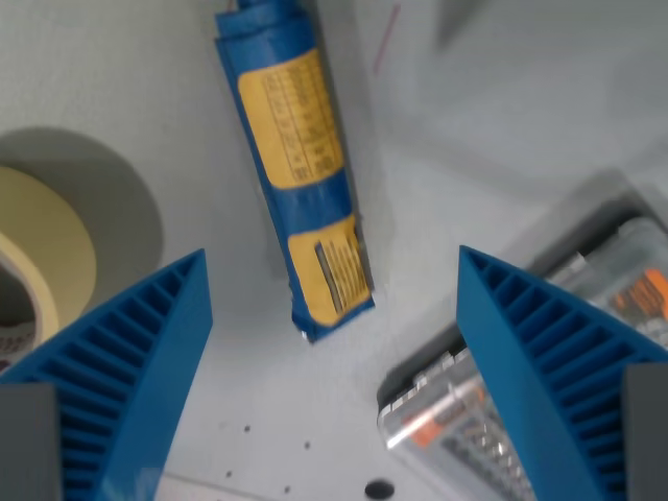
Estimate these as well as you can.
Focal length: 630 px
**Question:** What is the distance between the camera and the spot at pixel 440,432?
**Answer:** That's 33.8 cm.

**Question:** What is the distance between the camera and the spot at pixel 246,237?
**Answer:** That's 30.7 cm.

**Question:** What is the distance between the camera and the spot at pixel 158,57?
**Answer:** That's 27.1 cm.

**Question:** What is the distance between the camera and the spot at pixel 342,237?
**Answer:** That's 27.7 cm.

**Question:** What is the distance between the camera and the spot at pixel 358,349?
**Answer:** That's 33.6 cm.

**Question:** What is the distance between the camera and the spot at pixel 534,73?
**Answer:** That's 27.4 cm.

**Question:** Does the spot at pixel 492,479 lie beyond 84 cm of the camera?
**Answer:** no

